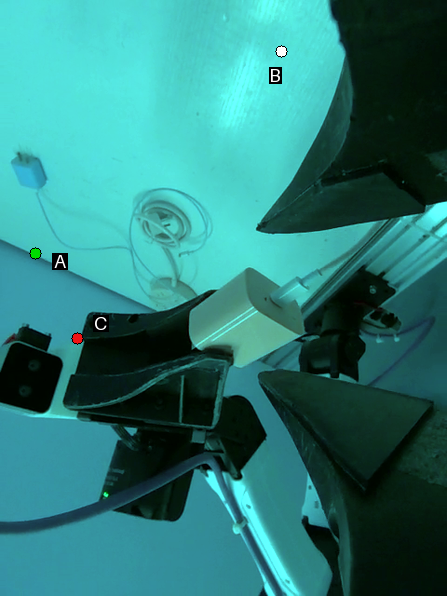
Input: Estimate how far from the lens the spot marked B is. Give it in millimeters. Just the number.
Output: 373
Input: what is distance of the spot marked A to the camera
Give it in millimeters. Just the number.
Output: 830
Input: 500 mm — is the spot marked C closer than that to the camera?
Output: No
